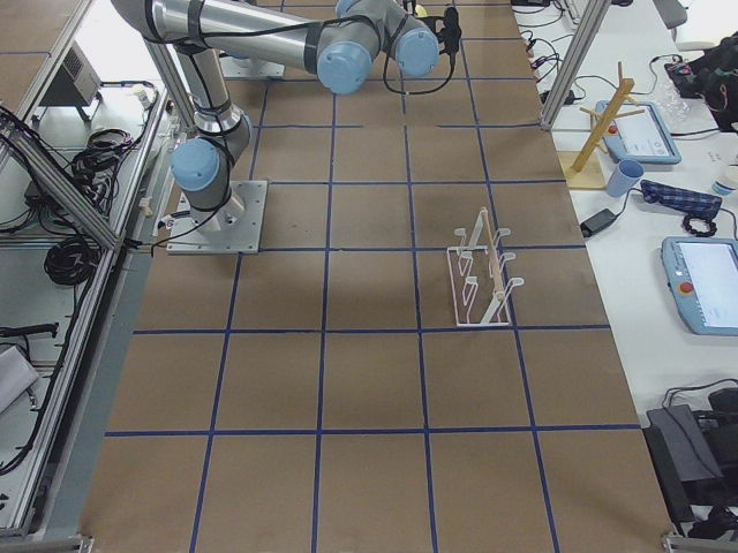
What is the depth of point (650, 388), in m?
1.059
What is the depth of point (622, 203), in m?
1.349
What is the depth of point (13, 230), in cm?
199.4
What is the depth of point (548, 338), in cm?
104.7
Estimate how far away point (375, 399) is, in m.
0.980
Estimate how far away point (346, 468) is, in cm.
90.9
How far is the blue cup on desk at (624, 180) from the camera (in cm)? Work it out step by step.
True span ≈ 11.8 cm
Opposite edges: (614, 197), (633, 162)
Span in the image = sqrt((633 - 614)^2 + (197 - 162)^2) = 40 px
Focal length ≈ 420 px
Distance from the camera = focal length * true span / span in the image = 420 * 11.8 / 40 = 123.9 cm
